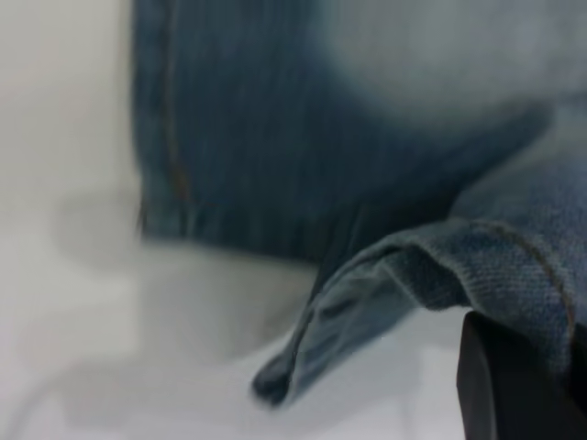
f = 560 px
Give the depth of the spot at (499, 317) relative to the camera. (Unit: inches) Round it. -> 4 inches.
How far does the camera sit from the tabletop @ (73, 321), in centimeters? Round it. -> 21 centimeters.
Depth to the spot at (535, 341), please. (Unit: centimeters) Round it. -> 11 centimeters.
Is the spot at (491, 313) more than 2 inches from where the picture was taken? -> Yes.
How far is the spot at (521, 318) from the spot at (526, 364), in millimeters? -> 12 millimeters.
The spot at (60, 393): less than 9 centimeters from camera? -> No.
